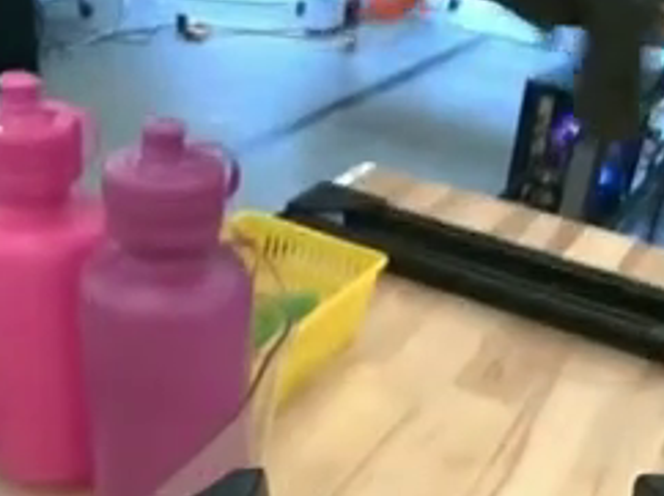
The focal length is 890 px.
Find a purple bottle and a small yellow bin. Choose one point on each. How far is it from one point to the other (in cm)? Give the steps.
Purple bottle: at (166, 278), depth ≈ 35.1 cm
Small yellow bin: at (325, 267), depth ≈ 60.0 cm
Difference in the image plane ≈ 5.6 cm
Depth difference = 60.0 - 35.1 = 24.9 cm
Straight-line distance = √(difference in the image plane² + depth difference²) = √(5.6² + 24.9²) = 25.5 cm
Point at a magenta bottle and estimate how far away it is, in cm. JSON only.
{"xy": [26, 237], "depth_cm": 37.4}
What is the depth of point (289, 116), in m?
3.43
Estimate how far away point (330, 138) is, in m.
3.26
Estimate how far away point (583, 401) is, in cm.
56.0
